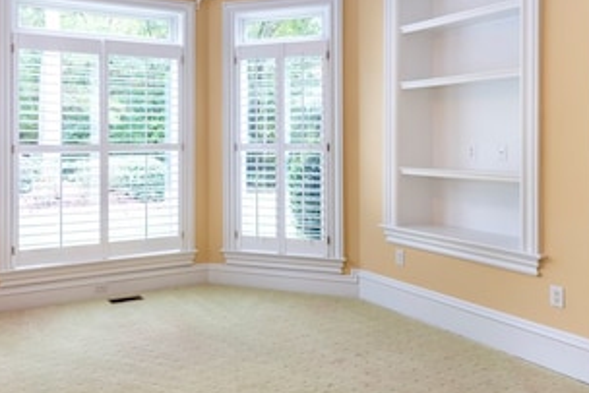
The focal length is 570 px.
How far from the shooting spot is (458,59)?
4375 millimetres

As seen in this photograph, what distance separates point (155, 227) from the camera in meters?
4.73

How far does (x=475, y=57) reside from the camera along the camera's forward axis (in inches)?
167

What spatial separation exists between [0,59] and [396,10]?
9.75ft

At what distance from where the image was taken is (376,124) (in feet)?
15.0

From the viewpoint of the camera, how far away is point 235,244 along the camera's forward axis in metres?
4.99

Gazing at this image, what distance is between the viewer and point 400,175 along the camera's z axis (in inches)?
176

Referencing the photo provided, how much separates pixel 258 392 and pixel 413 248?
183 centimetres

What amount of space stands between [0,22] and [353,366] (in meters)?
3.34

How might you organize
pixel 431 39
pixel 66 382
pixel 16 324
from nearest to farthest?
1. pixel 66 382
2. pixel 16 324
3. pixel 431 39

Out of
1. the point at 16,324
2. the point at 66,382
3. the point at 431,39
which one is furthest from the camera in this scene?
the point at 431,39

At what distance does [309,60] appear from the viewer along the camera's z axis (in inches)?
186

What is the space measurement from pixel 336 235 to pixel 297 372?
167cm

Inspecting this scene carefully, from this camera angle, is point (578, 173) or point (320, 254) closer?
point (578, 173)

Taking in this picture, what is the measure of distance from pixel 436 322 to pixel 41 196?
9.87 feet

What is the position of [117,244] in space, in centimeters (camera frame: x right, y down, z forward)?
(-147, 40, 454)

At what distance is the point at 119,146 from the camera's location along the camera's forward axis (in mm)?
4418

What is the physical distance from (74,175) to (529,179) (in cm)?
313

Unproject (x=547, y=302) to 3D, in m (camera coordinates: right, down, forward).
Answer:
(1.38, 0.58, 3.57)

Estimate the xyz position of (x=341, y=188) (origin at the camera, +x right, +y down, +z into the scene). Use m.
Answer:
(0.35, -0.08, 4.78)

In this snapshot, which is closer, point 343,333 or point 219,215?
point 343,333

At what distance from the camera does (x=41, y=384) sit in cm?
294
